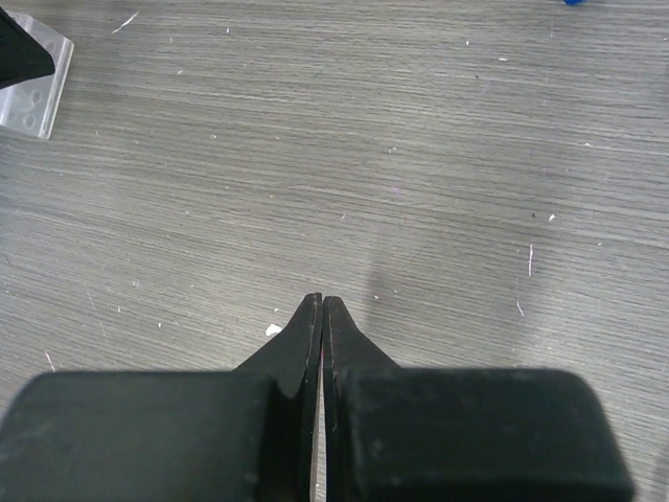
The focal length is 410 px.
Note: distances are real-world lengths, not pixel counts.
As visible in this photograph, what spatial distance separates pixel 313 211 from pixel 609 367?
0.179m

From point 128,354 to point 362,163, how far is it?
0.671 ft

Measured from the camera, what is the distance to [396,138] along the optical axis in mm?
238

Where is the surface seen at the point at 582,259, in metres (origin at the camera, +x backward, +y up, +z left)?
(-0.211, -0.002, -0.132)

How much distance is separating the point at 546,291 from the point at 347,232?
11.2cm

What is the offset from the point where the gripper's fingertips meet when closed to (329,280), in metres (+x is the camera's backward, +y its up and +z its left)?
(-0.097, 0.003, -0.003)

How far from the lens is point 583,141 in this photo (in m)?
0.212

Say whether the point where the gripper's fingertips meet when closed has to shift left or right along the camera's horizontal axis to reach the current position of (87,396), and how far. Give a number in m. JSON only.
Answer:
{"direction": "left", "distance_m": 0.018}

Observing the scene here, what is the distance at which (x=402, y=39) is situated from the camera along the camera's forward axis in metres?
0.238

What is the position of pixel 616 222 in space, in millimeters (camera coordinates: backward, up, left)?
(-207, 17, -147)

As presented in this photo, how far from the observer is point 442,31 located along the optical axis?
0.232m

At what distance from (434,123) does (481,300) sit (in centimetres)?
10.2

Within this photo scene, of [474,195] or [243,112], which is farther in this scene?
[243,112]

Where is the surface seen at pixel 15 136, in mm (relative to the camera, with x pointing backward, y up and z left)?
(-315, 92, 243)

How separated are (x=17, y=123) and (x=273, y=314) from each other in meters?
0.245

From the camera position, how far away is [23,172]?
1.021 feet

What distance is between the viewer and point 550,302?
215mm

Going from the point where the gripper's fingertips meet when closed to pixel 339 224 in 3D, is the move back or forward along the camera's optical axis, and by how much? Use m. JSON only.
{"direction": "forward", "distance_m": 0.096}

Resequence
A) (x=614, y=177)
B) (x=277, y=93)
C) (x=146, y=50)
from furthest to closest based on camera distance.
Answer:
1. (x=146, y=50)
2. (x=277, y=93)
3. (x=614, y=177)

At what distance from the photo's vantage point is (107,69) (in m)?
0.293

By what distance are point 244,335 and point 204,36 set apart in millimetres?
200

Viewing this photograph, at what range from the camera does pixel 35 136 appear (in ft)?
0.990

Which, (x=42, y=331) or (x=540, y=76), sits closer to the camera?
(x=540, y=76)

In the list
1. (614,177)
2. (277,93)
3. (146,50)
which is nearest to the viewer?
(614,177)

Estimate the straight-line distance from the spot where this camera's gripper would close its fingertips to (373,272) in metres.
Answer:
0.095

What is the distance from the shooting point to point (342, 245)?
0.245m

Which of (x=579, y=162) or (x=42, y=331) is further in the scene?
(x=42, y=331)
